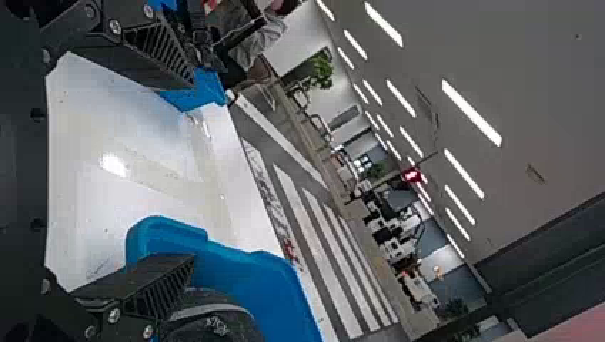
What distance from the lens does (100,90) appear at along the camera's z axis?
0.385m

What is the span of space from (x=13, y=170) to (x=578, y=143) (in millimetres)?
3799

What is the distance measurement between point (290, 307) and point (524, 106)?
3.834 meters

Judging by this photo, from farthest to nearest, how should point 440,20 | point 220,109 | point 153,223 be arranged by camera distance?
point 440,20 → point 220,109 → point 153,223

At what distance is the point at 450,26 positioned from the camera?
12.270 feet

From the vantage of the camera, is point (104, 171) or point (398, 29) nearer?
point (104, 171)

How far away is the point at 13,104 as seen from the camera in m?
0.079

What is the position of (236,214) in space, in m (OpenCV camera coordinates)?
(-0.120, 0.076, 0.522)

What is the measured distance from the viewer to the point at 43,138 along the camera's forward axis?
8.6 centimetres

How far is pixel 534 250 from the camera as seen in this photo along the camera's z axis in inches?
54.21

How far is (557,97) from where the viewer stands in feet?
9.083

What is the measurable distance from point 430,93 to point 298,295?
5793mm

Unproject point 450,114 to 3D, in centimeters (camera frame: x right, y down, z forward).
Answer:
(240.8, -92.8, 520.6)

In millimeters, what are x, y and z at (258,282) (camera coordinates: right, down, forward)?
(-58, 135, 369)

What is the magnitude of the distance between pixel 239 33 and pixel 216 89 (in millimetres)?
1494

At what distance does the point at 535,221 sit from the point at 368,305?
9.007 feet

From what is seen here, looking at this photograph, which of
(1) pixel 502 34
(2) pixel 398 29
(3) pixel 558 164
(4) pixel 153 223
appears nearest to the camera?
(4) pixel 153 223

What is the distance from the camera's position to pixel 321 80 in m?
7.419

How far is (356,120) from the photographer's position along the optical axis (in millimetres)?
7637

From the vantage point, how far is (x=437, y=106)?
552.2cm

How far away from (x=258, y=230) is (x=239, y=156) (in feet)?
0.681

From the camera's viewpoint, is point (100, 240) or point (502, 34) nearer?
point (100, 240)

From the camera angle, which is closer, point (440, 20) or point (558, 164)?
point (558, 164)
